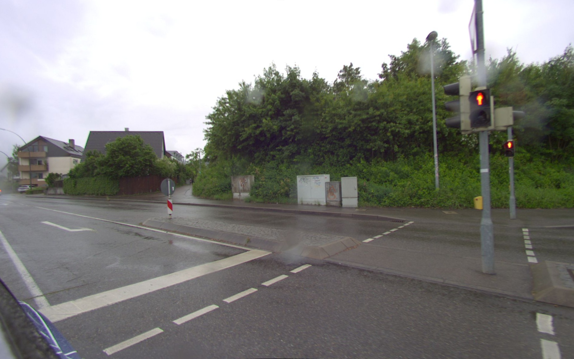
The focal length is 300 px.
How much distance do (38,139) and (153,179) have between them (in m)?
50.5

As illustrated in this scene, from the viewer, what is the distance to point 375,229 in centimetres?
1462

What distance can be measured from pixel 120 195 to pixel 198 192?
9.68m

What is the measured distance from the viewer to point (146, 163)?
27564mm

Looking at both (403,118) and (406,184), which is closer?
(406,184)

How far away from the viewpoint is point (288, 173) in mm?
18532

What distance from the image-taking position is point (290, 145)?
20.0 m

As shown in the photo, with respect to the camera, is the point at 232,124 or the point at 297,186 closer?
the point at 297,186

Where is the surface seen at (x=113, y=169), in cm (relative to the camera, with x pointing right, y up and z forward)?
(-1552, 81, 2731)

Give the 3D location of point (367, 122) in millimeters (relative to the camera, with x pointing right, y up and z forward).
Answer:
(4904, 3156, 17291)

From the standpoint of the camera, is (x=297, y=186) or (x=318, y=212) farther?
(x=297, y=186)

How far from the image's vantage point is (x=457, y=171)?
1594cm

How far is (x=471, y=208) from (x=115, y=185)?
28.3 metres

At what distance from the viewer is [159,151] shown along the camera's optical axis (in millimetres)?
44504

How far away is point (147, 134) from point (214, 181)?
29.9 m

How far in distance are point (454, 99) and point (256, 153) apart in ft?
60.2

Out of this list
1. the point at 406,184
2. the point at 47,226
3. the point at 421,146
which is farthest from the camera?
the point at 421,146

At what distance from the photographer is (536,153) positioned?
17590 millimetres

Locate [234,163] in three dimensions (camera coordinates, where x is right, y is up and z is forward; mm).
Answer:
(-3578, 1071, 22226)

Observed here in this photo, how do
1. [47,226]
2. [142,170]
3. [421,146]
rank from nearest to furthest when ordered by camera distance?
[47,226]
[421,146]
[142,170]

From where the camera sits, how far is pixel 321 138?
1906 centimetres

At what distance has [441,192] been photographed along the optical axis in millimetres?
14110

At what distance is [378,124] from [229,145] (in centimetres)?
1132
